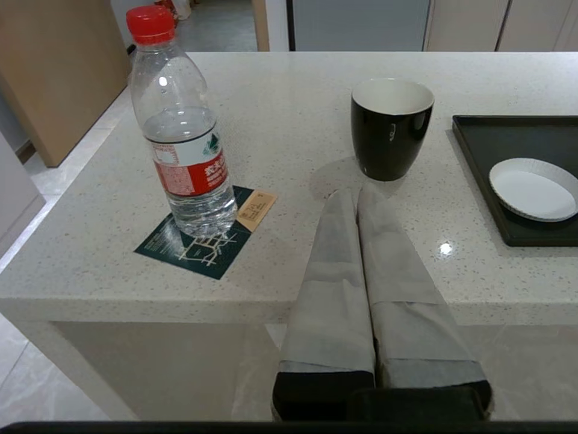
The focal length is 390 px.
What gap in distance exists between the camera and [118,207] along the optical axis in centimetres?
46.8

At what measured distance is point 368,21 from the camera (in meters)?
1.815

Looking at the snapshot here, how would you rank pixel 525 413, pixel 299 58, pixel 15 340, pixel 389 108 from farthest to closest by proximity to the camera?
1. pixel 15 340
2. pixel 525 413
3. pixel 299 58
4. pixel 389 108

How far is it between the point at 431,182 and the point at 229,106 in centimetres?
35.0

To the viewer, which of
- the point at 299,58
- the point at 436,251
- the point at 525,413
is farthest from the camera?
the point at 525,413

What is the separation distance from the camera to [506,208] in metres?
0.418

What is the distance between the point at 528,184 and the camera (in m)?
0.444

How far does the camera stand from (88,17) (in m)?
2.483

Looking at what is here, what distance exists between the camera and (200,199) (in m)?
0.375

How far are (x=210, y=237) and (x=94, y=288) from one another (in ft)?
0.385

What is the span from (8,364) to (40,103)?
1325 mm

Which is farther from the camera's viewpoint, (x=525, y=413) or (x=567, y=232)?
(x=525, y=413)

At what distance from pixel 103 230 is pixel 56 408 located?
1.014 m

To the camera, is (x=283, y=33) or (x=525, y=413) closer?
(x=525, y=413)

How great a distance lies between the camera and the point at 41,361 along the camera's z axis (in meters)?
1.281

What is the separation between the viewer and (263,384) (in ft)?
3.772

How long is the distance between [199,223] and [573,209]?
1.320 feet

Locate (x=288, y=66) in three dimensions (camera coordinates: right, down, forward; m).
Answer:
(0.001, -0.291, 0.766)

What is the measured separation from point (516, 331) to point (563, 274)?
101.5cm

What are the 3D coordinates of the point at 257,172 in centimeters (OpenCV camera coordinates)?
(-3.8, -5.6, 50.1)

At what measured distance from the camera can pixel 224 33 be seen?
382.4 centimetres

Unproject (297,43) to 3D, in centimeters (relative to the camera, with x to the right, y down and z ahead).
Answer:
(4.8, -85.0, 193.4)
